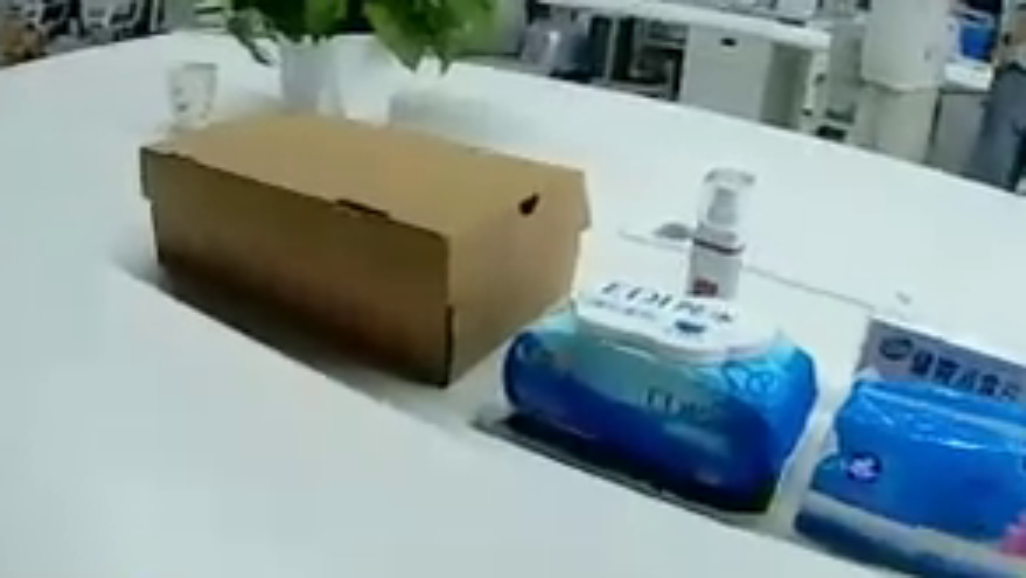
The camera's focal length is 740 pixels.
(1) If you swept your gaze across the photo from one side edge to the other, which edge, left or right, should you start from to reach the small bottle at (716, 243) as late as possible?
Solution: Left
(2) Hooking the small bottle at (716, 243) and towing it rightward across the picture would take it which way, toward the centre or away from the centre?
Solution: Away from the centre
